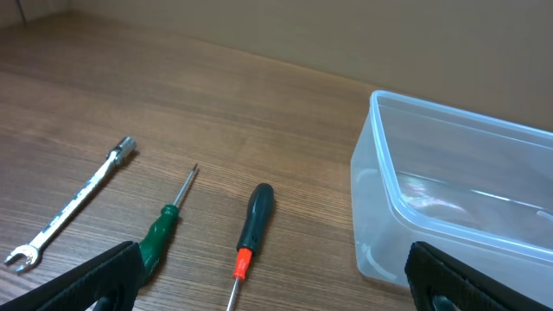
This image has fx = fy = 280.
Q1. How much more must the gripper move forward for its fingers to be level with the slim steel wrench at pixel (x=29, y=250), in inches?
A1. 3.2 inches.

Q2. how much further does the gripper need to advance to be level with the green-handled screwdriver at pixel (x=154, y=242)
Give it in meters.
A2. 0.097 meters.

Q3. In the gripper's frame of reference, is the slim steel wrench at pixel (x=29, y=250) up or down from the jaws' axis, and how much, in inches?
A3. 3.2 inches down.

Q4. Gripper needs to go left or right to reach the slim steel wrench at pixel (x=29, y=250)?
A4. Left.

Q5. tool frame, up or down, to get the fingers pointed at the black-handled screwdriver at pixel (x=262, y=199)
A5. Down.

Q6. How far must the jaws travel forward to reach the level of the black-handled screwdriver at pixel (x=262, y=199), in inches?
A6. 6.0 inches.

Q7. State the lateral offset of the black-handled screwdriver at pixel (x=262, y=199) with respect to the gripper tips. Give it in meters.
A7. 0.014 meters to the left.

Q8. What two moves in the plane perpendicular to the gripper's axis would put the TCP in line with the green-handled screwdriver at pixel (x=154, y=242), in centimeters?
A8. 9.6 centimeters to the left, 8.6 centimeters down.

